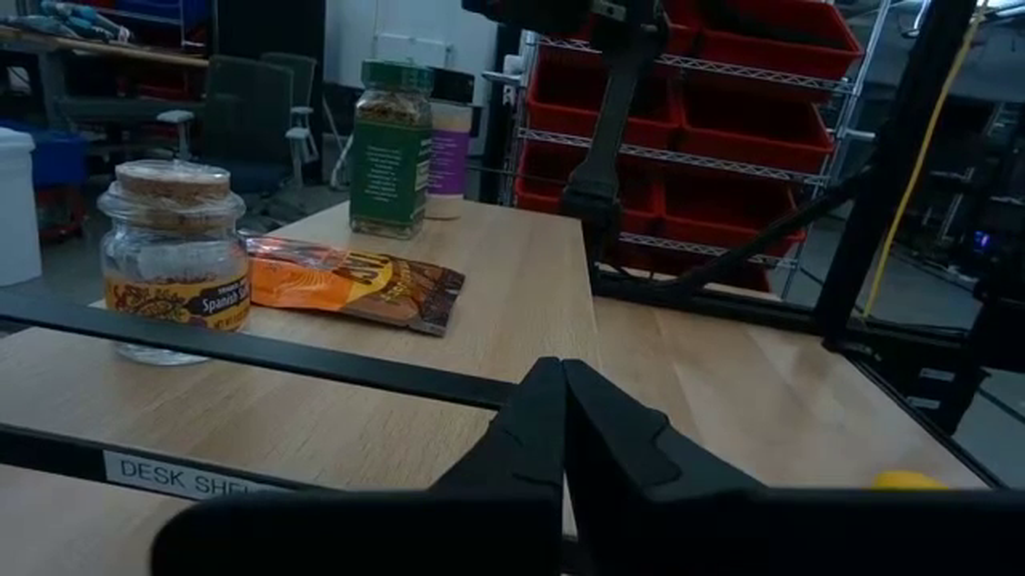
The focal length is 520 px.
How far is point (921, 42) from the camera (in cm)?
59.2
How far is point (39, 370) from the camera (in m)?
0.167
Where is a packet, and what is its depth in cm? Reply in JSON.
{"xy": [386, 288], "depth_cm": 24.7}
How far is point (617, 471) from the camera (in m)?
0.066
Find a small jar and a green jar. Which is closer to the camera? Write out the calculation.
Small jar: pixel (172, 250), depth: about 16.5 cm
Green jar: pixel (393, 128), depth: about 33.7 cm
Compare the depths: 16.5 < 33.7
Closer to the camera: small jar
